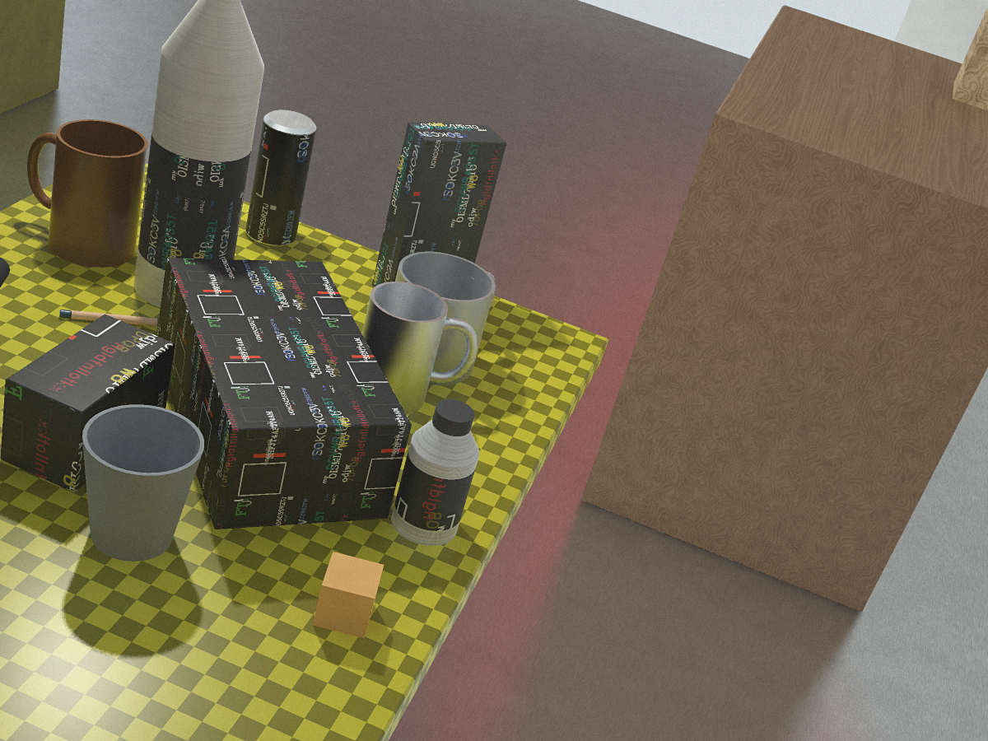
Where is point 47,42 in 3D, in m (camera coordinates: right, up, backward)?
(-1.124, 0.826, -3.343)

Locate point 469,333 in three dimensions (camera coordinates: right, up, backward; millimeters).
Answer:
(-21, 32, -1175)

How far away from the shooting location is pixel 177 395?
1.092 m

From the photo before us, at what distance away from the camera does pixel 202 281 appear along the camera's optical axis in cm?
110.3

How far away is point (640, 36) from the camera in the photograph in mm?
5234

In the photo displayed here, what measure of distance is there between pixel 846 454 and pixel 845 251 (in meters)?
0.369

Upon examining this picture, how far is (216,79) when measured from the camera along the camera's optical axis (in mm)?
1115

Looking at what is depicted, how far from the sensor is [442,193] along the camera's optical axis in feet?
4.220

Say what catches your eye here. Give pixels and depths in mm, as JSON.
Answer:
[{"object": "cube", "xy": [347, 594], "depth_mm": 912}]

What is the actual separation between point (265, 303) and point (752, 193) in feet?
3.979

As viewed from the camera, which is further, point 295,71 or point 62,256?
point 295,71

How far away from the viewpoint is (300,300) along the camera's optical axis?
3.664 feet

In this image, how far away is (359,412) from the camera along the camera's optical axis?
99.8 centimetres

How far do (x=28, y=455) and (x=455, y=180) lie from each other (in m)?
0.496

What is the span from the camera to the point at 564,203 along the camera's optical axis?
143.68 inches

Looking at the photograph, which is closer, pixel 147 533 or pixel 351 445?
pixel 147 533

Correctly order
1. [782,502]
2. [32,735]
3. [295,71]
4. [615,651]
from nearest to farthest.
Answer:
[32,735]
[615,651]
[782,502]
[295,71]

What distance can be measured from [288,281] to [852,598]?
1.577 meters
